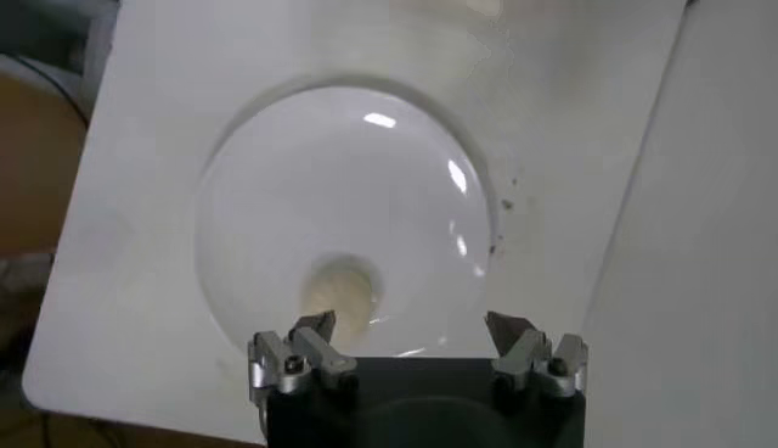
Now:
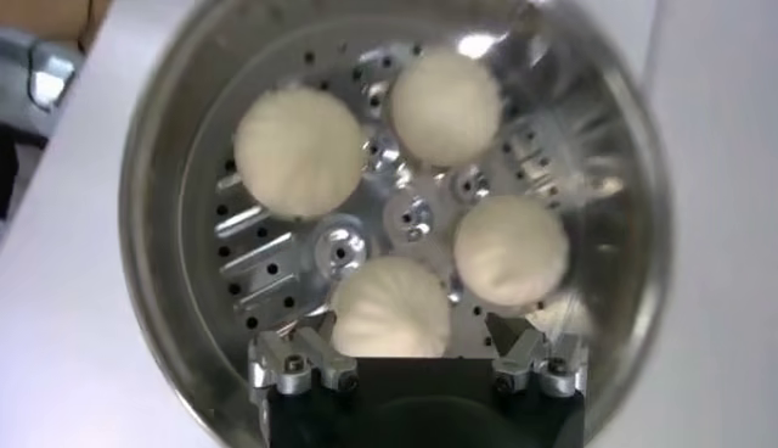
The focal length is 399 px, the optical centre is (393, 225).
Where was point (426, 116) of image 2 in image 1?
out of view
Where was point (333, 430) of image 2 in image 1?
on the gripper
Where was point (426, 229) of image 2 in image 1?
out of view
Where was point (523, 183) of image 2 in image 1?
out of view
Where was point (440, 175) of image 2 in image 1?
out of view
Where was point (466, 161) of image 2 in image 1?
out of view
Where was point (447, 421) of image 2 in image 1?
on the gripper
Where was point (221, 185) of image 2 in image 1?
out of view
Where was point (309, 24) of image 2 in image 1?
out of view
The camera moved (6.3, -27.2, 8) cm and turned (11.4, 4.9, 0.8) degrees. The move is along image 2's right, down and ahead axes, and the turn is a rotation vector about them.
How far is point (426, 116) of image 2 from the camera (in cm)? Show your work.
Same point in image 1: out of view, so can't triangulate
Depth ≈ 24.6 cm
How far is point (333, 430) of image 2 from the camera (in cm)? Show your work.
Same point in image 1: it moves with the camera, so can't triangulate
Depth ≈ 12.4 cm
